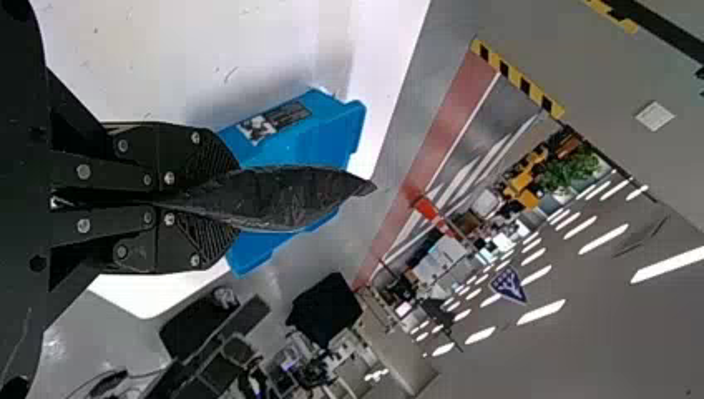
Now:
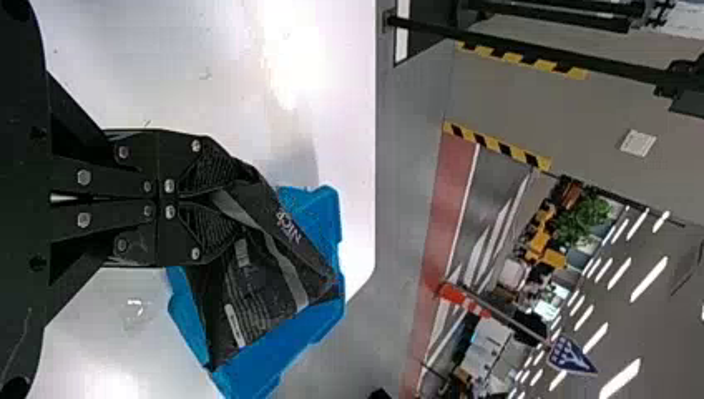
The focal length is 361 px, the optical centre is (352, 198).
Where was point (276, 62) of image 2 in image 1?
out of view
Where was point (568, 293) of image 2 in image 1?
[528, 233]
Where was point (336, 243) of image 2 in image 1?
[349, 153]
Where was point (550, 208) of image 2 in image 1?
[543, 152]
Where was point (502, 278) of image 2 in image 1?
[475, 205]
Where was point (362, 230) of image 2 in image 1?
[372, 142]
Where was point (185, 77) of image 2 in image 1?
out of view
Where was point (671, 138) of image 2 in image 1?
[687, 120]
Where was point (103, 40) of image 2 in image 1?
out of view
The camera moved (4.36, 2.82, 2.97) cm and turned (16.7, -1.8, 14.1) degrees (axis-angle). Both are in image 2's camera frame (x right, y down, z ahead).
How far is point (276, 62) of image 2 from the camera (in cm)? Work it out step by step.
Same point in image 1: out of view, so can't triangulate
Estimated depth ≈ 40.2 cm
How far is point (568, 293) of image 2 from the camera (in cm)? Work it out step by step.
Same point in image 1: (528, 233)
Lens distortion: small
Without the rotation = (528, 233) rotated by (-16.7, 1.8, -14.1) degrees = (570, 295)
Disparity in x = 570 - 568 = 2 px, too small to triangulate
Estimated depth ≈ 884.0 cm
